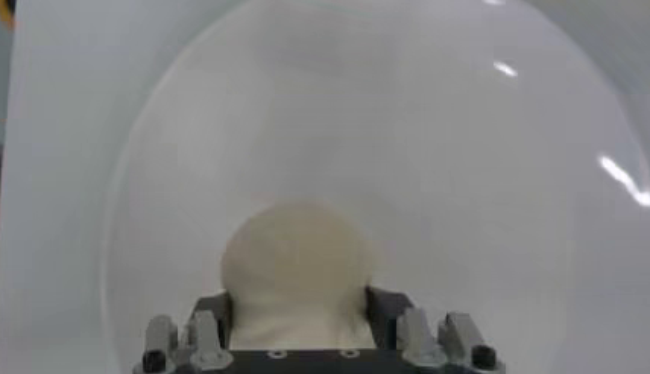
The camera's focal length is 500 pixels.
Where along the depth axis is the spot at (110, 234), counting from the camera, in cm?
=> Somewhere near 23.9 cm.
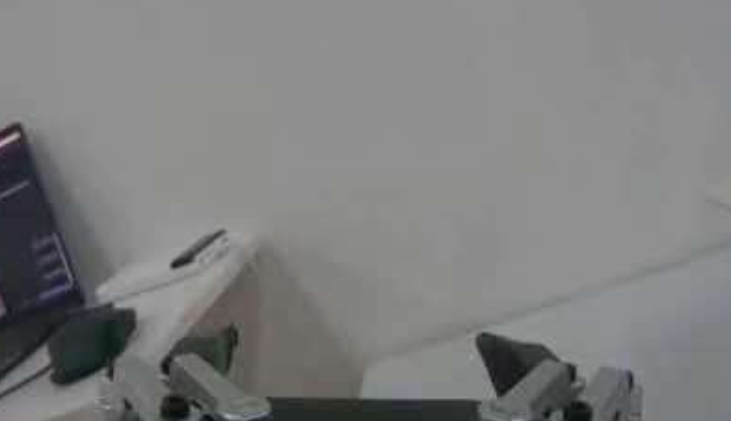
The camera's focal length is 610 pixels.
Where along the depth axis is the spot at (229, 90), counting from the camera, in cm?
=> Somewhere near 70.7 cm.
